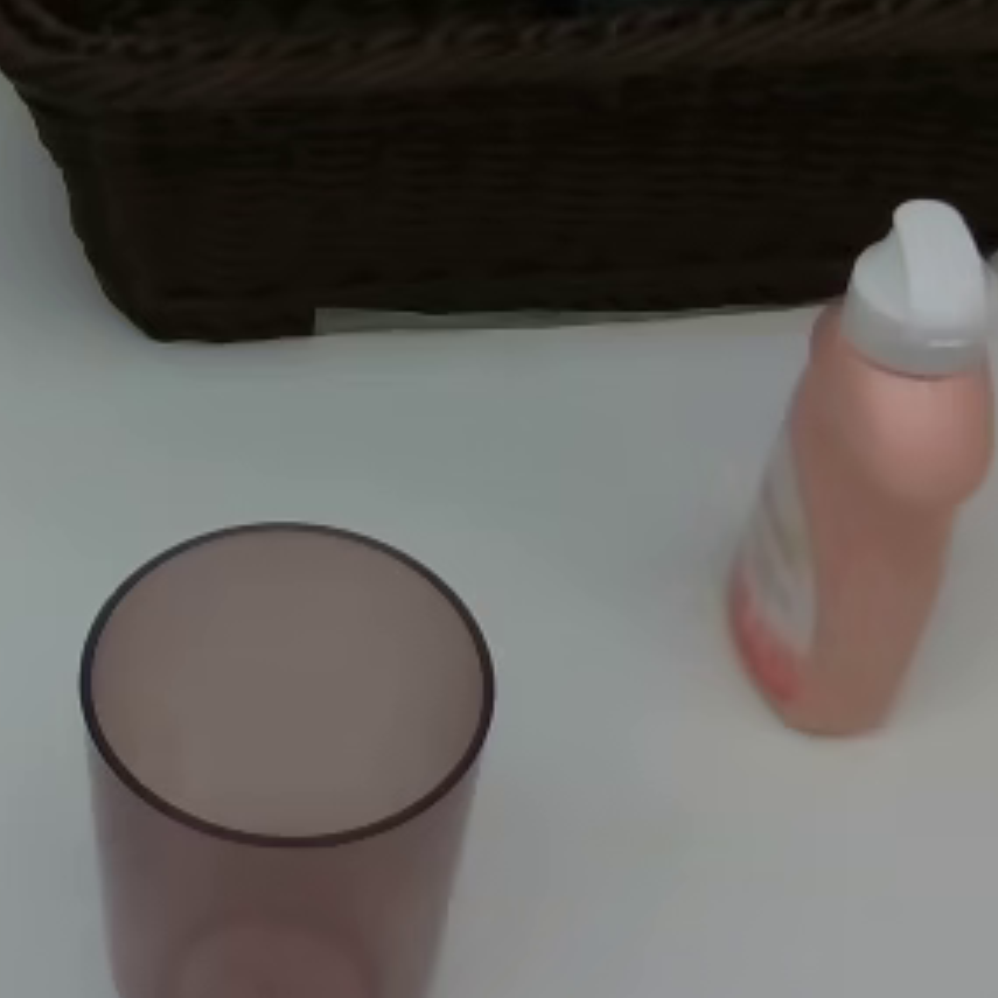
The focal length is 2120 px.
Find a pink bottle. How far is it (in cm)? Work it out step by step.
Pixel: (891, 432)
Edges: (782, 436), (964, 499)
Span in pixels = √((964 − 782)² + (499 − 436)²) = 193 px
Physical span ≈ 4.1 cm
Distance = focal length × physical span ÷ span in pixels = 2120 × 4.1 ÷ 193 = 45.0 cm
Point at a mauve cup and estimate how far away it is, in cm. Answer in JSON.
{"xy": [288, 688], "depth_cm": 40.0}
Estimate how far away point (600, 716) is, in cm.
47.6
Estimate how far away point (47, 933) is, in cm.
43.6
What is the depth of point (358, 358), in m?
0.550
